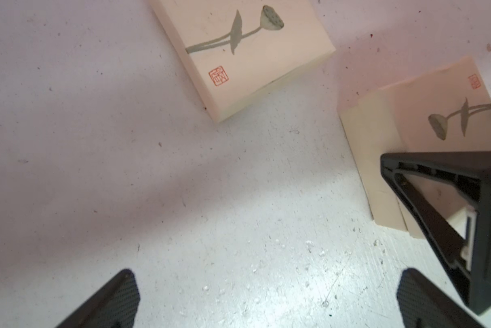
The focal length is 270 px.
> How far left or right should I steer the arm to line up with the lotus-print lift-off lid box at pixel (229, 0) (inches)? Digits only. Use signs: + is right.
-0.9
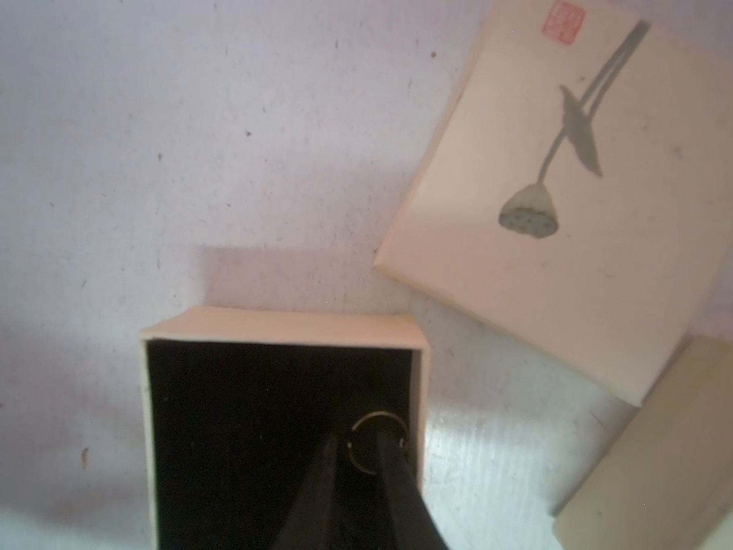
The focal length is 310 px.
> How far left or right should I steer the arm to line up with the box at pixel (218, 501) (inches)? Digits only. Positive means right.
-2.0
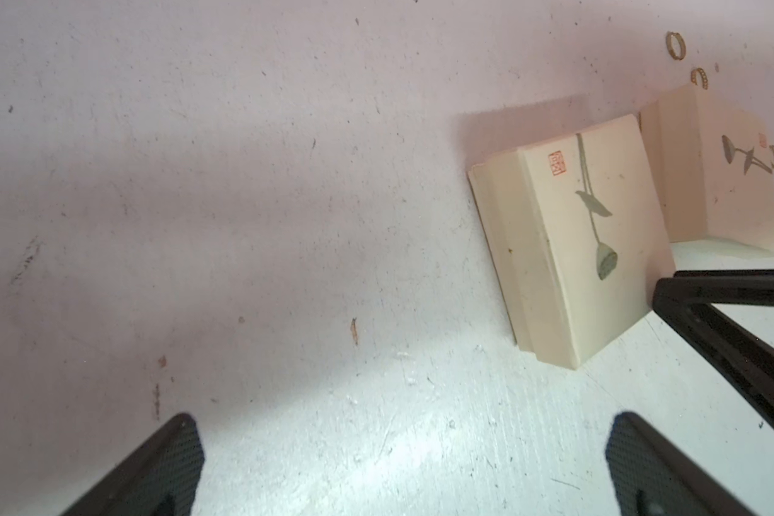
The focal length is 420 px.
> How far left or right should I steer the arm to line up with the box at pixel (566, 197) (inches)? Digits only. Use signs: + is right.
2.7
